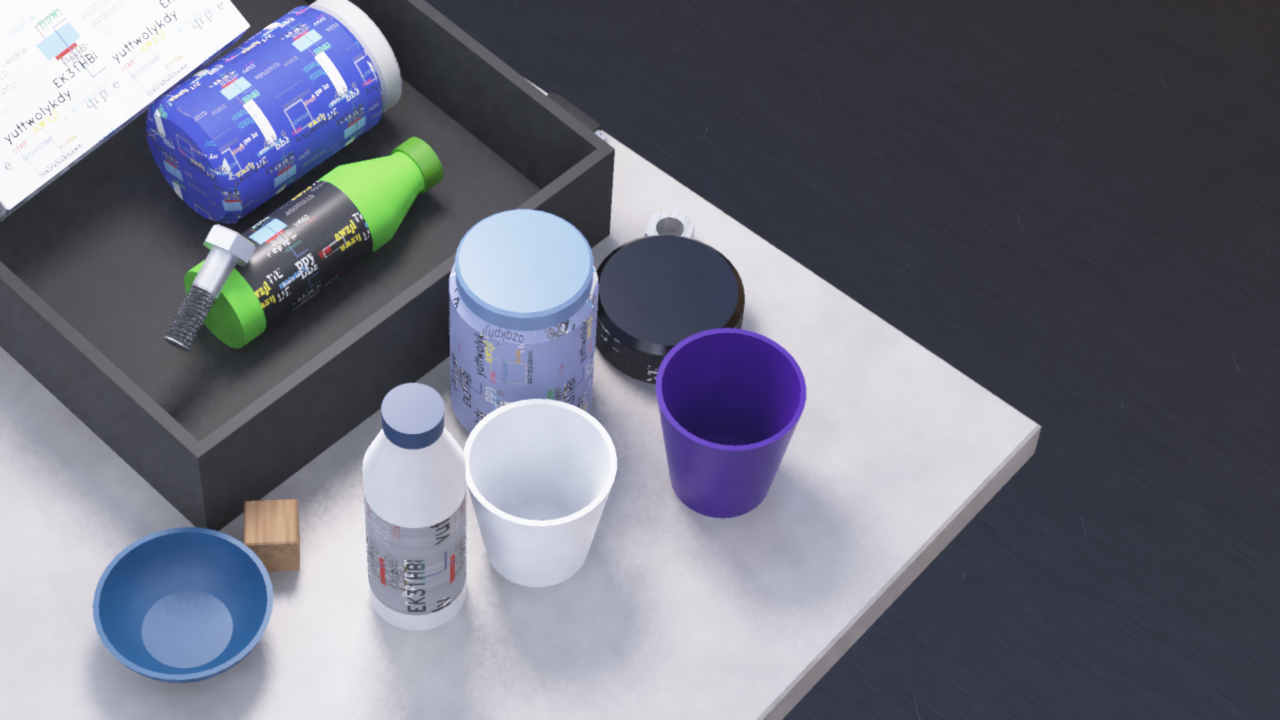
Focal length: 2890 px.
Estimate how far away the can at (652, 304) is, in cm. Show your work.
True size ~ 8.7 cm
Edge pixels: (595, 341), (725, 258)
Size in the image = sqrt((725 - 595)**2 + (341 - 258)**2) = 154 px
Depth = focal length * true size / size in the image = 2890 * 8.7 / 154 = 163.3 cm
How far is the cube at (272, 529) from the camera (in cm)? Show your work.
True size ~ 3.7 cm
Edge pixels: (272, 500), (272, 570)
Size in the image = 570 - 500 = 70 px
Depth = focal length * true size / size in the image = 2890 * 3.7 / 70 = 152.8 cm
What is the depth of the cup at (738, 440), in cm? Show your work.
True size ~ 9.9 cm
Edge pixels: (721, 328), (750, 510)
Size in the image = sqrt((750 - 721)**2 + (510 - 328)**2) = 184 px
Depth = focal length * true size / size in the image = 2890 * 9.9 / 184 = 155.5 cm
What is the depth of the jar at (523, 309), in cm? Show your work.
True size ~ 9.9 cm
Edge pixels: (522, 210), (524, 399)
Size in the image = sqrt((524 - 522)**2 + (399 - 210)**2) = 189 px
Depth = focal length * true size / size in the image = 2890 * 9.9 / 189 = 151.4 cm
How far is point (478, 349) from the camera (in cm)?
149.5
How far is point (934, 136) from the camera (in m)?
2.97
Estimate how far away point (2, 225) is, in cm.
163.5
